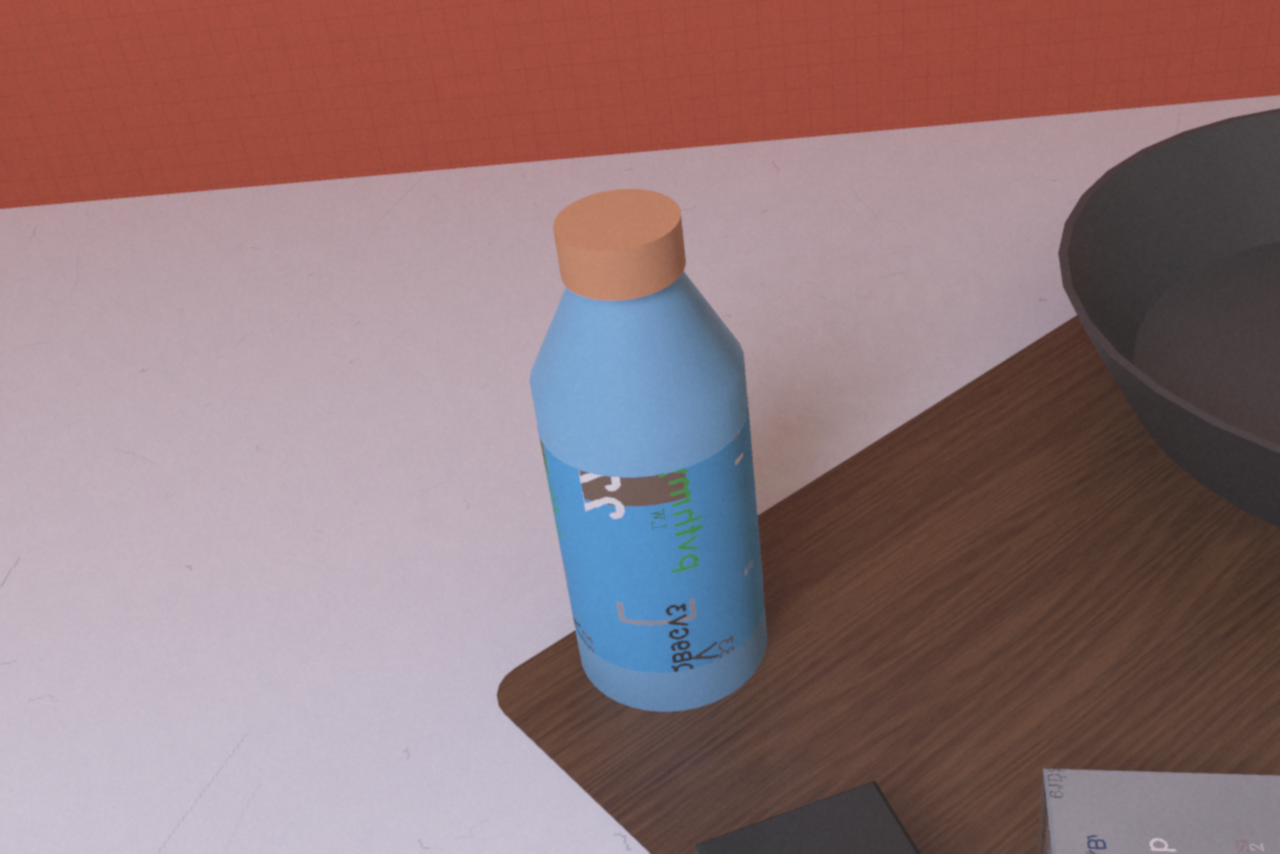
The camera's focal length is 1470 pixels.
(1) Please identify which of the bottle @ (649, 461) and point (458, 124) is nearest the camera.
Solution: The bottle @ (649, 461)
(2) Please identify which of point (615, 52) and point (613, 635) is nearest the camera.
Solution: Point (613, 635)
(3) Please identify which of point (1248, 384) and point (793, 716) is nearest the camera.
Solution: Point (793, 716)
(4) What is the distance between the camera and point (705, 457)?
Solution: 355 mm
